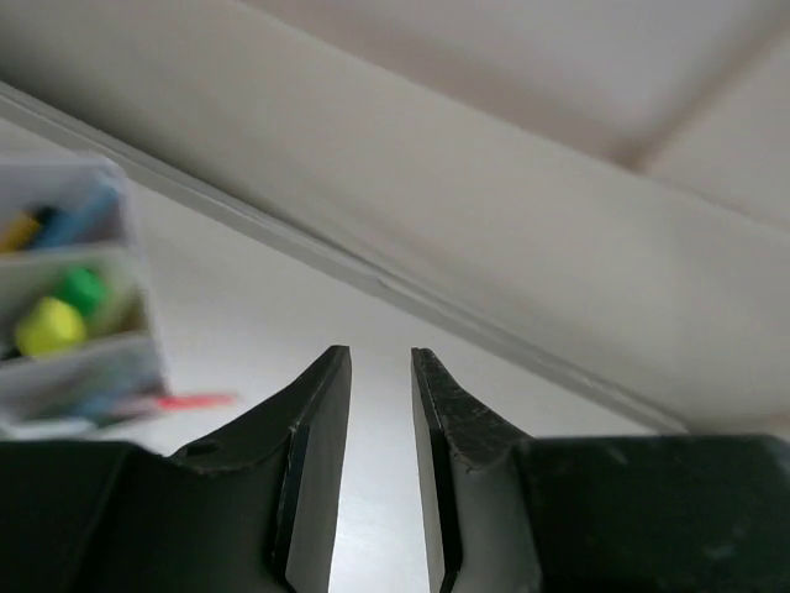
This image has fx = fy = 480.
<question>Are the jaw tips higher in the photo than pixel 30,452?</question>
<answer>Yes.</answer>
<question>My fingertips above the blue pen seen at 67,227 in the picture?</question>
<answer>No.</answer>
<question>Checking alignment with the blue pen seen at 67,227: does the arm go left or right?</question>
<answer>Easy: left.</answer>
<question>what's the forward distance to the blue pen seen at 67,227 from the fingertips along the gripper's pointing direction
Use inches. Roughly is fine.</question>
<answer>I'd say 5 in.</answer>
